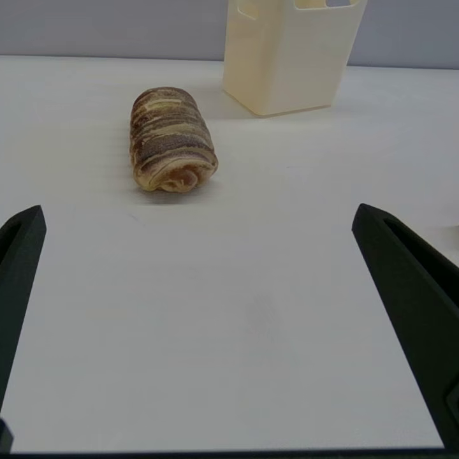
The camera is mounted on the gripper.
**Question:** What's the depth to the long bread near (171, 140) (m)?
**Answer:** About 0.322 m.

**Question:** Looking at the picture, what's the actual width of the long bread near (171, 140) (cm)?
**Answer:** About 6.9 cm.

